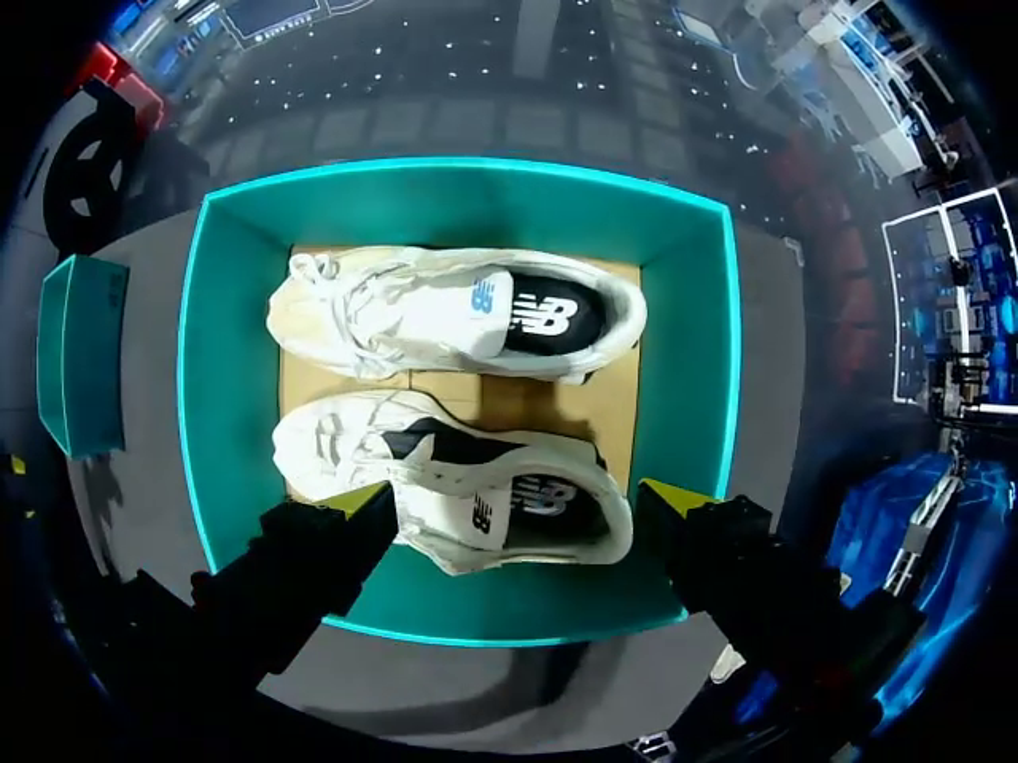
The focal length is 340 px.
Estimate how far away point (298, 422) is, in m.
0.222
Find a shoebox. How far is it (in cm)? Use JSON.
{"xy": [595, 412], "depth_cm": 30.5}
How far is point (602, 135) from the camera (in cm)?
31.2
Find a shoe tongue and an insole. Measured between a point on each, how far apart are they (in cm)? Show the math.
Shoe tongue: pixel (462, 310), depth ~ 22.3 cm
Insole: pixel (557, 318), depth ~ 22.8 cm
Difference in the image plane ~ 6.5 cm
Depth difference = 22.8 - 22.3 = 0.5 cm
Total distance = sqrt(difference in the image plane**2 + depth difference**2) = sqrt(6.5**2 + 0.5**2) = 6.5 cm
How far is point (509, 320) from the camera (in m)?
0.224
